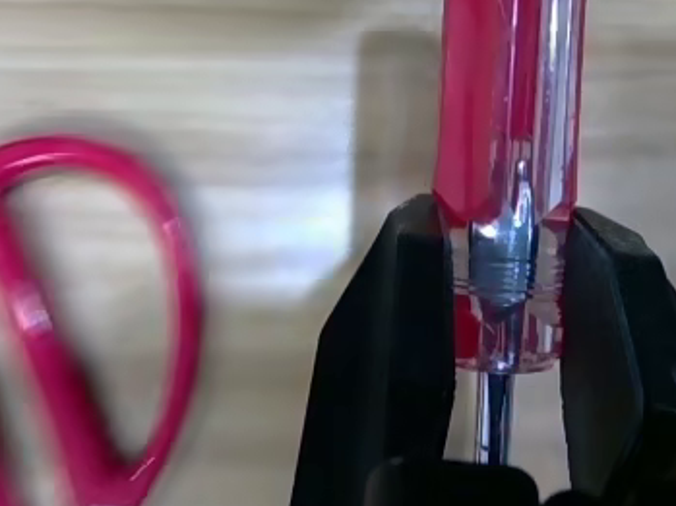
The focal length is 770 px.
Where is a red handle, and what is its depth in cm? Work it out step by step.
Location: (105, 481)
Endpoints: (33, 138), (168, 453)
Apparent size = sqrt((168 - 33)**2 + (453 - 138)**2) = 343 px
Physical size ~ 7.6 cm
Depth = focal length * physical size / apparent size = 770 * 7.6 / 343 = 17.1 cm
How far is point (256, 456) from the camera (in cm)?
17.0
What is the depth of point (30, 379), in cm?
16.3
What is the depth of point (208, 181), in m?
0.179
